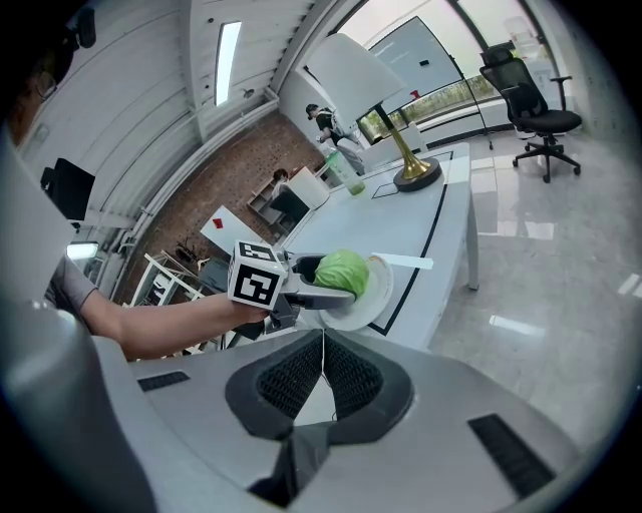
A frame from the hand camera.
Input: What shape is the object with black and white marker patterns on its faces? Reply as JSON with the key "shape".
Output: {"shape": "cube"}
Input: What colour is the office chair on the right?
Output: Black
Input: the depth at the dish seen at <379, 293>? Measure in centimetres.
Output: It's 21.9 centimeters away.
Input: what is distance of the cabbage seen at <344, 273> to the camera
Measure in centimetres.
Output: Depth: 22.8 centimeters.
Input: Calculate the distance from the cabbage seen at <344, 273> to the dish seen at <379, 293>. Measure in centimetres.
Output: My estimate is 6.2 centimeters.
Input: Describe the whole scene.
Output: A wide-angle view shows a bright room with a shiny floor, where a person's arm reaches in beside a second gripper that is over a white table. The table also has a lamp on it, and a plate with a leafy vegetable sits near the gripper. Other people, desks and an office chair can be seen further back.
